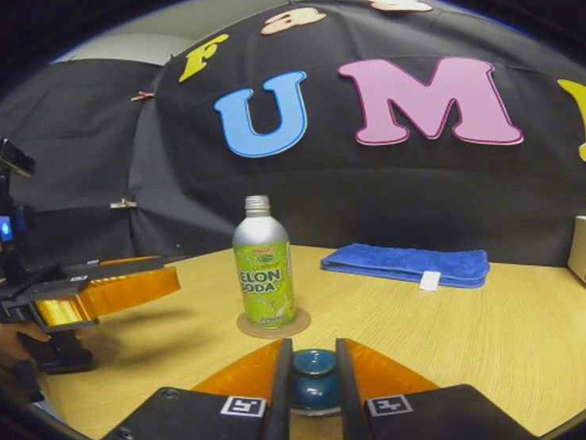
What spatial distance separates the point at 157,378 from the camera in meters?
0.176

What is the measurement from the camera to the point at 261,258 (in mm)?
267

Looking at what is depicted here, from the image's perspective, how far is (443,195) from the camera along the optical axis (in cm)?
44.8

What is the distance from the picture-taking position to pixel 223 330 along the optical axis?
29.5 centimetres

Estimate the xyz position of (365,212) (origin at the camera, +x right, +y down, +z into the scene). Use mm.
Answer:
(184, -25, 601)

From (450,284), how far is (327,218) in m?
0.408

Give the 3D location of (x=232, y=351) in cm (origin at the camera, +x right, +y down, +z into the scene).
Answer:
(-7.6, 17.2, 23.9)

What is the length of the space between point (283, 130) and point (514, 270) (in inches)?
27.68

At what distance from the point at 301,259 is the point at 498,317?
50.0cm

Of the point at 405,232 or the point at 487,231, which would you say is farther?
the point at 405,232

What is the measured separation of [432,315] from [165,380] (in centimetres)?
34.4

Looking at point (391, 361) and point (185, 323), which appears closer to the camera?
point (391, 361)

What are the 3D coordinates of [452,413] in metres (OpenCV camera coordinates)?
(0.050, 0.066, 0.035)

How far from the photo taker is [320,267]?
1.766 ft

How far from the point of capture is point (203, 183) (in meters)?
0.947

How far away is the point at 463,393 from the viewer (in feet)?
0.146

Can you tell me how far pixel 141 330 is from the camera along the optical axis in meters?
0.295

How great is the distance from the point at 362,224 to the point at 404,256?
162mm

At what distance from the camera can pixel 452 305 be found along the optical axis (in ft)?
0.865

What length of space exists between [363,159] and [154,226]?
3.064ft

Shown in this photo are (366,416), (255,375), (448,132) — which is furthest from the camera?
(448,132)

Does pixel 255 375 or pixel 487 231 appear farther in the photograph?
pixel 487 231

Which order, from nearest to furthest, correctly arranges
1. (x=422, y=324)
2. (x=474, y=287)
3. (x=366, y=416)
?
(x=366, y=416) → (x=422, y=324) → (x=474, y=287)
